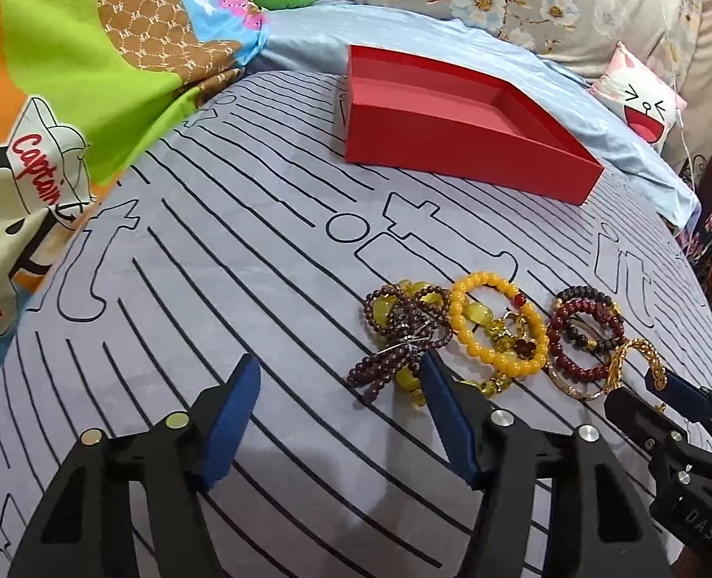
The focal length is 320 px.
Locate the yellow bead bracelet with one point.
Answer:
[497, 326]

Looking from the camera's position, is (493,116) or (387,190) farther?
(493,116)

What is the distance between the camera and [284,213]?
0.596 feet

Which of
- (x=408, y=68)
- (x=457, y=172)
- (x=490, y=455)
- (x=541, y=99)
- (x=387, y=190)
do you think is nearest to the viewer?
(x=490, y=455)

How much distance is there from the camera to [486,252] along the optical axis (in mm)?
188

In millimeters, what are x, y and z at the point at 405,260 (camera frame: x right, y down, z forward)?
(27, -16, 174)

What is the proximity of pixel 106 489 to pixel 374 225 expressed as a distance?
0.588 feet

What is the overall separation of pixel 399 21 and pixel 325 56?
1.884 feet

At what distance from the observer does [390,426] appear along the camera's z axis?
4.76 inches

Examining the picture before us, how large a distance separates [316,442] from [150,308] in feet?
0.327

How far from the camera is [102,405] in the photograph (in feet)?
0.324

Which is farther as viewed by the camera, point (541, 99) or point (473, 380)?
point (541, 99)

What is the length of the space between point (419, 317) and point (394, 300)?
0.015 meters

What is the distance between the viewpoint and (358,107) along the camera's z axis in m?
0.186

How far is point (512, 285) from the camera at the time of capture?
170mm

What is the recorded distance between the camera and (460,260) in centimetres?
18.0

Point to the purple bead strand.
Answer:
(397, 341)

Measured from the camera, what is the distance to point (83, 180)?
195 millimetres

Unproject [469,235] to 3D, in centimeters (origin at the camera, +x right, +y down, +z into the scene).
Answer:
(7.4, -3.4, 19.5)
